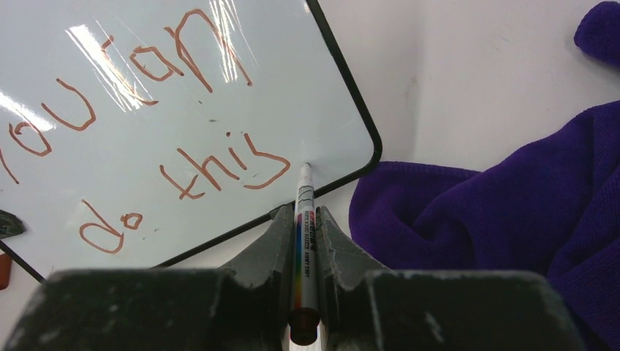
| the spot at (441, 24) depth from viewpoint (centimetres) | 29 |
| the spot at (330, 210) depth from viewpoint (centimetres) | 25 |
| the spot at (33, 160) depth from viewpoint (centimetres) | 22 |
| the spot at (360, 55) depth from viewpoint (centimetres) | 31 |
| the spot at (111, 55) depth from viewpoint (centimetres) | 19 |
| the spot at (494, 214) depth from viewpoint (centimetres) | 18 |
